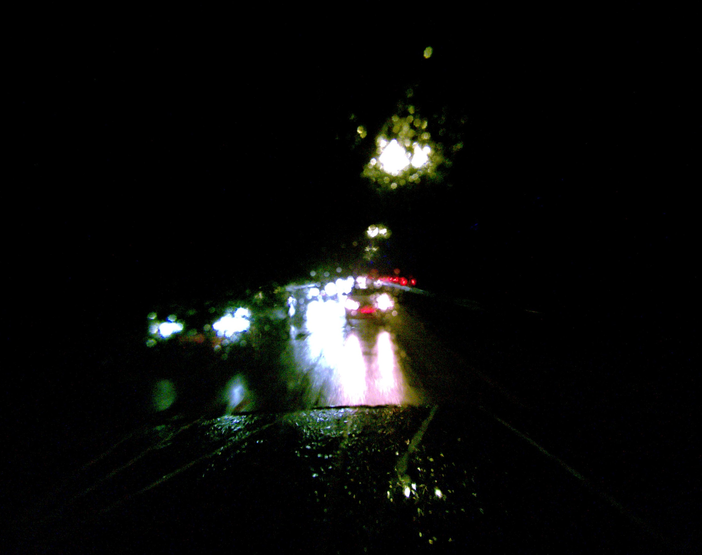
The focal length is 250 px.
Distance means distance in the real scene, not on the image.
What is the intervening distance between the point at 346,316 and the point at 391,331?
1.83 m

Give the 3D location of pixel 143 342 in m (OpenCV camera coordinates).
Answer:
(-6.45, 2.01, 7.78)

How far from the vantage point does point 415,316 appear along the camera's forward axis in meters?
10.1

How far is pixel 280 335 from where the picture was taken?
780 cm

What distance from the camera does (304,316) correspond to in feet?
37.3

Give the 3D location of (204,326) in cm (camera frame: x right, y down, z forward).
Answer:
(-293, 98, 499)

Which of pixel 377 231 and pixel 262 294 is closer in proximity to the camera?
pixel 262 294

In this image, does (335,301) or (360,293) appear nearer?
(360,293)

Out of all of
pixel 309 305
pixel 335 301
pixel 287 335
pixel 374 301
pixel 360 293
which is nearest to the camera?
pixel 287 335

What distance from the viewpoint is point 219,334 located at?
503 cm

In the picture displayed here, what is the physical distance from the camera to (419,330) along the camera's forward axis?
24.4 ft

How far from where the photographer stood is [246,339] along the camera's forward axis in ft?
17.7

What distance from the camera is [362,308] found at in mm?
8613

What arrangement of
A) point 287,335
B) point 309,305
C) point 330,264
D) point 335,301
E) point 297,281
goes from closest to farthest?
point 287,335, point 309,305, point 335,301, point 297,281, point 330,264

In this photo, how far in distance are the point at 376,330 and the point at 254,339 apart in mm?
3696

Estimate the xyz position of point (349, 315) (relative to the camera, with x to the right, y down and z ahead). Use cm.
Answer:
(-5, 134, 878)

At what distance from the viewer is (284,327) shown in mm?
8306

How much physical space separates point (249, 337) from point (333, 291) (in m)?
14.3

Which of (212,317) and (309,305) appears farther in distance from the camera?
(309,305)

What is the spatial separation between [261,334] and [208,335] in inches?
49.0

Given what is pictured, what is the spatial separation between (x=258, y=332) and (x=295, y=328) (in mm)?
2922

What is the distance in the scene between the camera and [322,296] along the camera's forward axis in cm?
1960

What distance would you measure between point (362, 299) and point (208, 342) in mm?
4810
